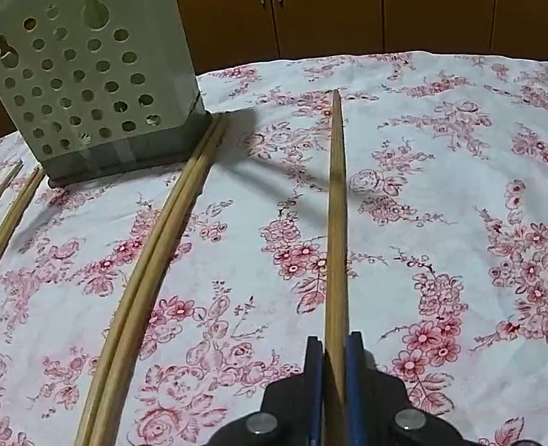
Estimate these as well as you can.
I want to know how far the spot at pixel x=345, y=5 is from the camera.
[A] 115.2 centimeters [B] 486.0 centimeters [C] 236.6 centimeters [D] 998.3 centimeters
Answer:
[A] 115.2 centimeters
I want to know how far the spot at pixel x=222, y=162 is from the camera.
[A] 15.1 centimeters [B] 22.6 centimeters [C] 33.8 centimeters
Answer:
[B] 22.6 centimeters
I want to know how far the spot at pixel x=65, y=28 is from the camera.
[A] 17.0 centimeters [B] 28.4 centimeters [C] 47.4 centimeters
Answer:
[A] 17.0 centimeters
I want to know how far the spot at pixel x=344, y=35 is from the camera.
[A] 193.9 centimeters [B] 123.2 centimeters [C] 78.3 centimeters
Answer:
[B] 123.2 centimeters
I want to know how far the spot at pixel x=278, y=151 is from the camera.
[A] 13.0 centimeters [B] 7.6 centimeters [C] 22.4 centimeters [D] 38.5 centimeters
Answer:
[C] 22.4 centimeters
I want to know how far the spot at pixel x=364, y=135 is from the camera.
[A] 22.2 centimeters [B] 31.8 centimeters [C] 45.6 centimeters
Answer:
[A] 22.2 centimeters
